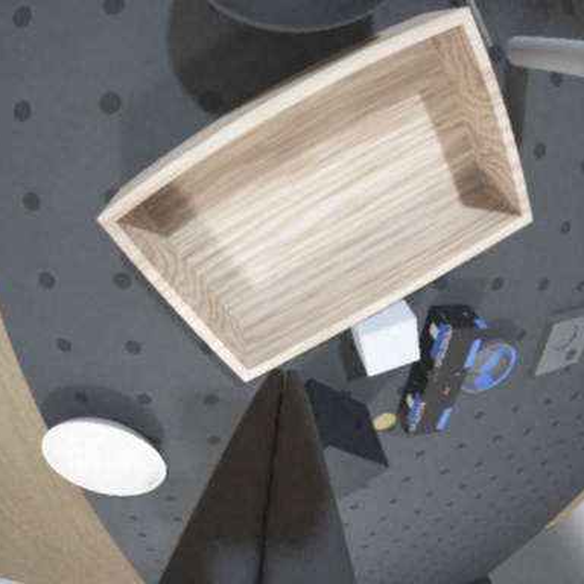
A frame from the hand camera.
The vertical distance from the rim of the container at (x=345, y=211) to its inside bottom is 4.4 cm.
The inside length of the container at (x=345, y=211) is 20.1 cm.
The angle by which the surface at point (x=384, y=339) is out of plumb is 89 degrees.
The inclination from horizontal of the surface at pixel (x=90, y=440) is 0 degrees.
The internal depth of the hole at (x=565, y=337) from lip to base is 0.3 cm.
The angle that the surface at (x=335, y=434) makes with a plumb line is 0 degrees.
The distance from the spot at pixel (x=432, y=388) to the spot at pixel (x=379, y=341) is 9.1 cm.
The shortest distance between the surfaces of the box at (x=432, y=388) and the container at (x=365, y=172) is 6.6 cm.
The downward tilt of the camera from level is 57 degrees.
